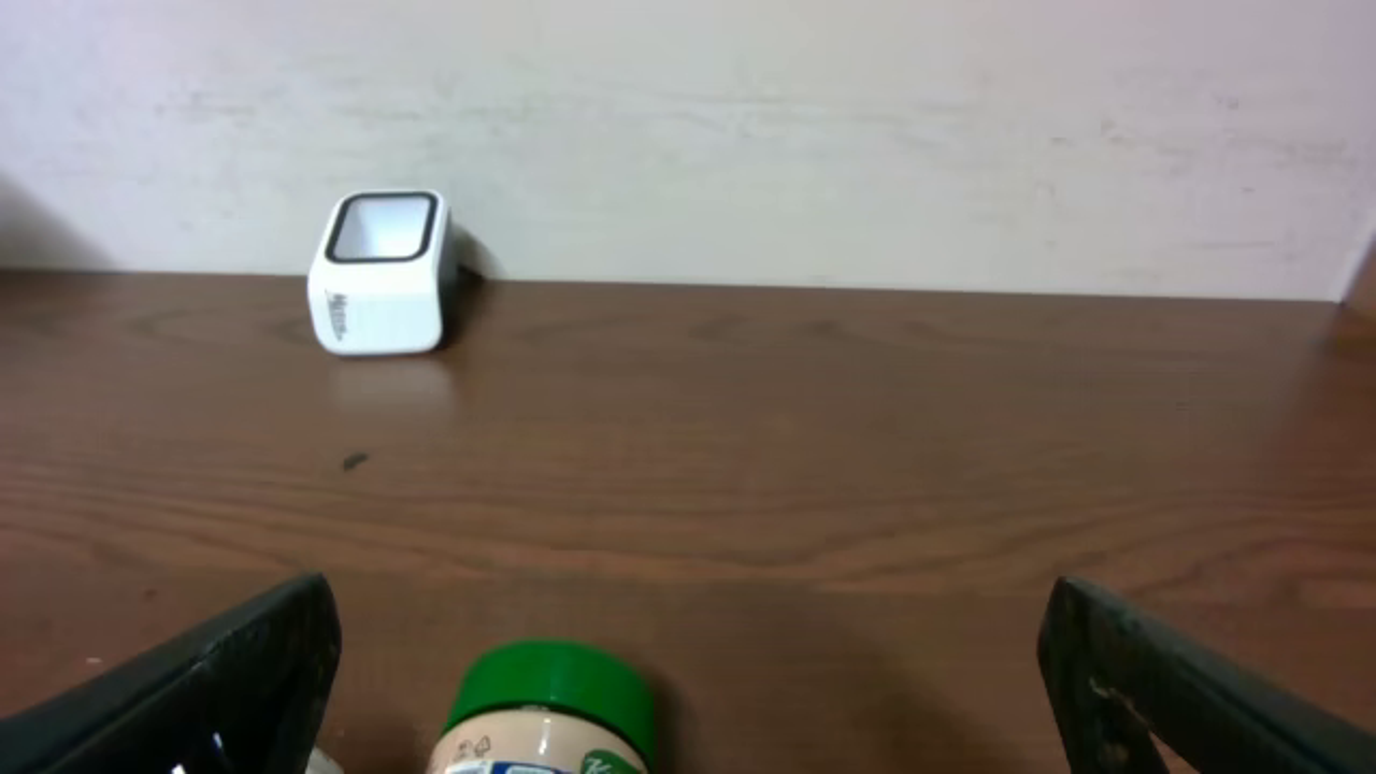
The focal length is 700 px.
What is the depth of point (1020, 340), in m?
0.54
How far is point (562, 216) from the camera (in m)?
0.59
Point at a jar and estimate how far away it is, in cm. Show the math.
Position in the image: (551, 717)
Endpoints: (454, 707), (652, 707)
Apparent size = 652 - 454 = 198 px
Actual size ≈ 5.9 cm
Depth = focal length × actual size / apparent size = 700 × 5.9 / 198 = 20.9 cm
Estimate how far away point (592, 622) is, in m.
0.30
